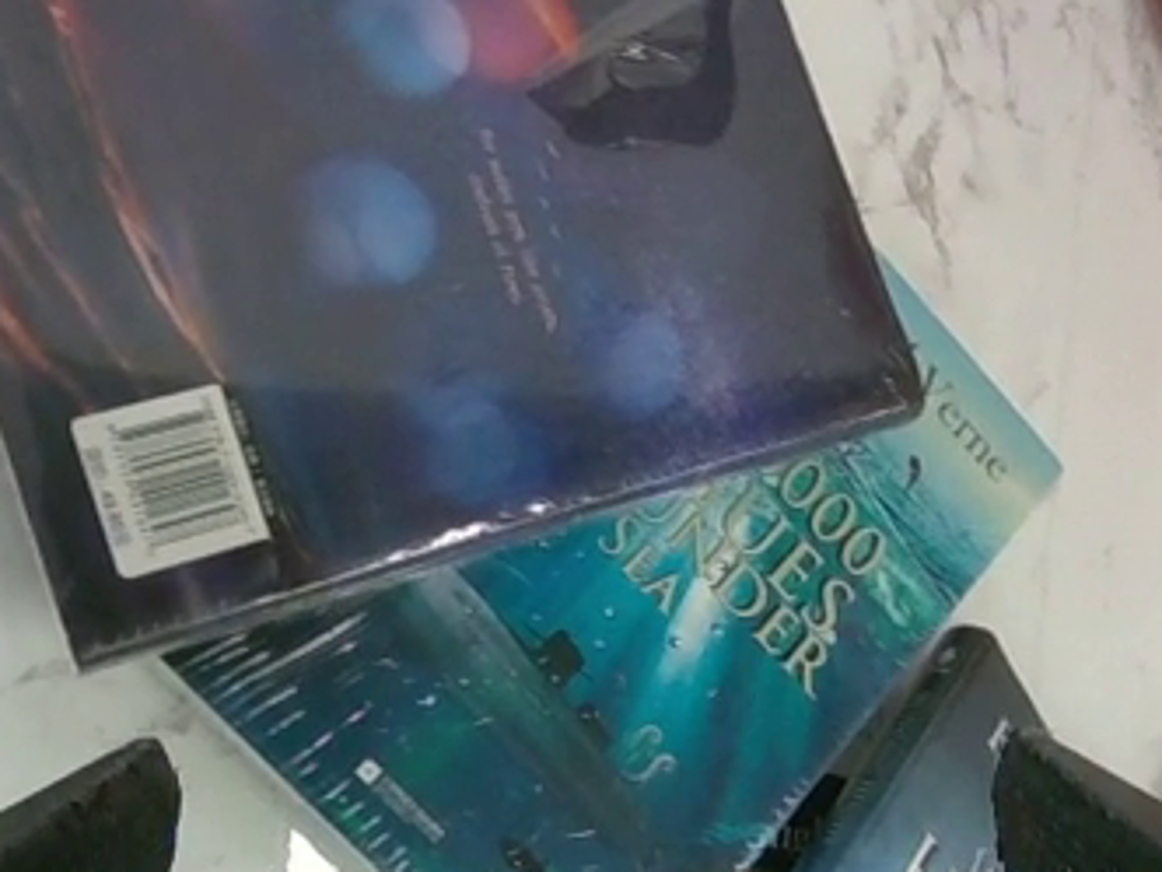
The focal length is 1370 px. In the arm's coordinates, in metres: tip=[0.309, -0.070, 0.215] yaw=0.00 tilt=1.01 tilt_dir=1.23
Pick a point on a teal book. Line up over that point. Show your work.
Teal book: pixel (565, 730)
Going straight down, the gripper lands at: (218, 706)
Offset right in the image ≈ 0.081 m
Offset up in the image ≈ -0.007 m
Image right, in the arm's axes = (cos(yaw), sin(yaw)) = (cos(0.00), sin(0.00)) = (1.000, 0.000)
Image up, in the arm's axes = (-sin(yaw), cos(yaw)) = (0.000, 1.000)
Move = offset right × image right + offset up × image up = 0.081 × (1.000, 0.000) + (-0.007) × (0.000, 1.000) = (0.081, -0.007) m
Goal = tip + move = (0.309, -0.070) + (0.081, -0.007) = (0.390, -0.077) m
Distance to move = √(0.081² + (-0.007)²) = 0.081 m
Lined up already (within 0.02 m)? 0.081 ≥ 0.02, so no
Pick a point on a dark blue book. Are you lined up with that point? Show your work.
Dark blue book: pixel (397, 246)
Going straight down, the gripper lands at: (218, 706)
Offset right in the image ≈ 0.036 m
Offset up in the image ≈ 0.104 m
Image right, in the arm's axes = (cos(yaw), sin(yaw)) = (cos(0.00), sin(0.00)) = (1.000, 0.000)
Image up, in the arm's axes = (-sin(yaw), cos(yaw)) = (0.000, 1.000)
Move = offset right × image right + offset up × image up = 0.036 × (1.000, 0.000) + 0.104 × (0.000, 1.000) = (0.036, 0.104) m
Goal = tip + move = (0.309, -0.070) + (0.036, 0.104) = (0.345, 0.034) m
Distance to move = √(0.036² + 0.104²) = 0.110 m
Lined up (within 0.02 m)? 0.110 ≥ 0.02, so no
